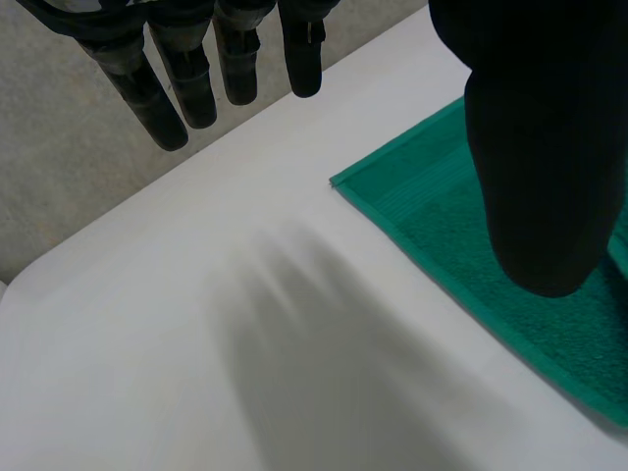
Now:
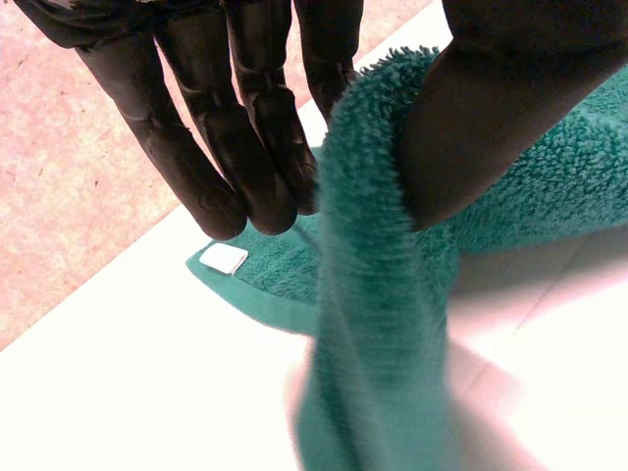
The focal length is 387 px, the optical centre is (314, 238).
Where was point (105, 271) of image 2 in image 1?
[170, 175]
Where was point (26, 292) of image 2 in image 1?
[94, 185]
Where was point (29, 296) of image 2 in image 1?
[97, 190]
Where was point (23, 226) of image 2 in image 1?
[98, 119]
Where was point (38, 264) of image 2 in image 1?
[108, 159]
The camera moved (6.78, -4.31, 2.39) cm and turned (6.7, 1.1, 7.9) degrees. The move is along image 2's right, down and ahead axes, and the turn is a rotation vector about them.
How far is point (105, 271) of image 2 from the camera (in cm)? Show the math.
Same point in image 1: (170, 175)
Lens distortion: small
Without the rotation = (170, 175) rotated by (-6.7, -1.1, -7.9) degrees = (159, 241)
Parallax in x = 159 - 105 = 54 px
Pixels from centre = 159 - 314 = -155 px
Depth = (focal length * move right - pixels from centre * move ahead) / parallax = (387 * 6.78 - (-155) * 2.39) / 54 = (2623.86 - (-370.45)) / 54 = 2994.31 / 54 = 55.5 cm
